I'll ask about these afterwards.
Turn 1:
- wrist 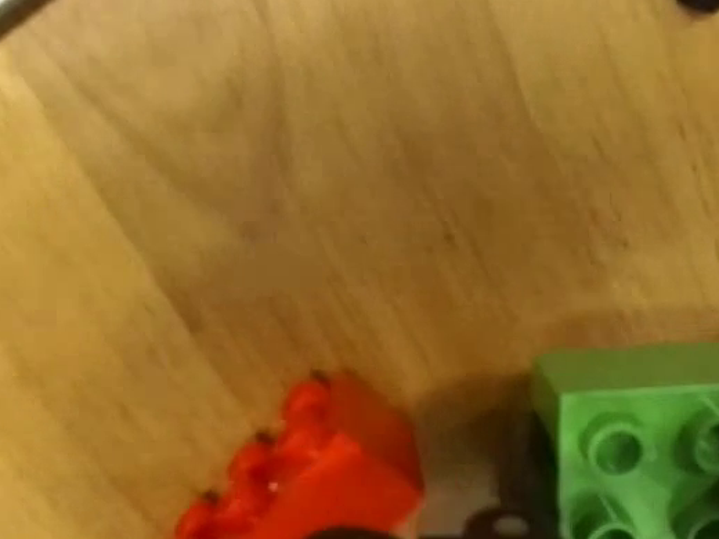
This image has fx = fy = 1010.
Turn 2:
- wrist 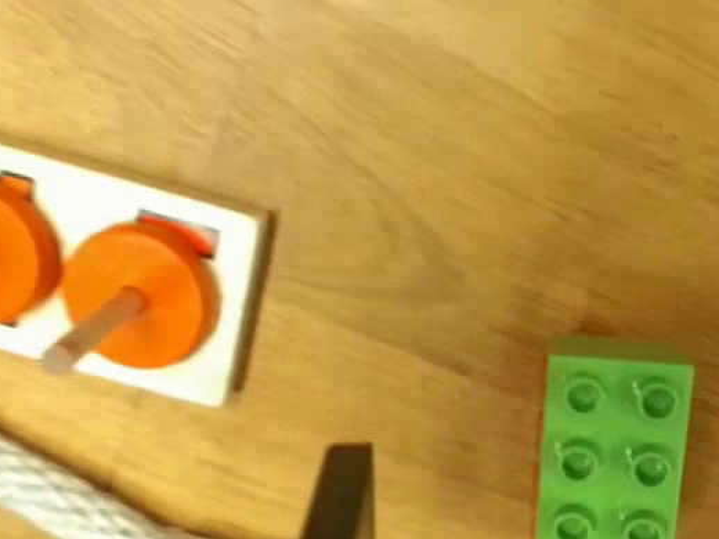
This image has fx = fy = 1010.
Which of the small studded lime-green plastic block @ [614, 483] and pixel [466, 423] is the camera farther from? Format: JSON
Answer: {"estimate": "pixel [466, 423]"}
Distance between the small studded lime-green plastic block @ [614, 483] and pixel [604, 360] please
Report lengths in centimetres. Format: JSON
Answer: {"estimate_cm": 2.9}
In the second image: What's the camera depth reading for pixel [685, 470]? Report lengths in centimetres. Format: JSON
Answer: {"estimate_cm": 26.7}
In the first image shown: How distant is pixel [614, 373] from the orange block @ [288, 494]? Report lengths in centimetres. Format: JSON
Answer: {"estimate_cm": 5.5}
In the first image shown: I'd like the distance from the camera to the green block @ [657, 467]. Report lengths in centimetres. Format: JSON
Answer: {"estimate_cm": 15.0}
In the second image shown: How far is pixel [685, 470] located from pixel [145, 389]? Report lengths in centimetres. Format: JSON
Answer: {"estimate_cm": 14.7}
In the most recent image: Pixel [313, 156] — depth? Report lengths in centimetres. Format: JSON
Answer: {"estimate_cm": 26.1}
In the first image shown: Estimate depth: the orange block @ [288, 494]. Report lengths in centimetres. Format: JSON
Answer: {"estimate_cm": 15.9}
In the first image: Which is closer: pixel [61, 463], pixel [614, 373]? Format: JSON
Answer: {"estimate": "pixel [614, 373]"}
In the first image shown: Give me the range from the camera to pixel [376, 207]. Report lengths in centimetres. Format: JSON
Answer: {"estimate_cm": 18.3}
